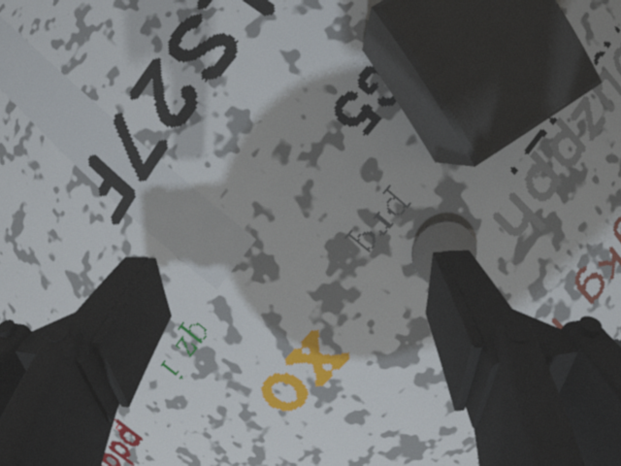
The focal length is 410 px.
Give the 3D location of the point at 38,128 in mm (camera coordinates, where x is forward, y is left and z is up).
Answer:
(127, 103, 39)

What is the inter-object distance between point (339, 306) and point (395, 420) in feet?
0.169

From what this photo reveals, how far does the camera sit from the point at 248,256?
5.12 inches

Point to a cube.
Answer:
[476,70]

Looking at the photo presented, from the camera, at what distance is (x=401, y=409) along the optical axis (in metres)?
0.138

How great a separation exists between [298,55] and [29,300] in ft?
0.466

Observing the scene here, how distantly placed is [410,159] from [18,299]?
0.164m

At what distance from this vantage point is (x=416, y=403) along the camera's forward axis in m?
0.137

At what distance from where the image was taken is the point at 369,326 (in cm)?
13.2

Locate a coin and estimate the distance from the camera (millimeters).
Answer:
(439, 242), 123 millimeters

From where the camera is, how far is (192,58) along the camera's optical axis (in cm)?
11.9

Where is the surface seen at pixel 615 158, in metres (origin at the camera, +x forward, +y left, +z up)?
(0.114, -0.107, 0.026)

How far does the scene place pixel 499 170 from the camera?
4.68 inches

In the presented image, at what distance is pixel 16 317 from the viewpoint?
144 mm

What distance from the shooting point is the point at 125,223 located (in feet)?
0.430

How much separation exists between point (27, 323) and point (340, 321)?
132 mm
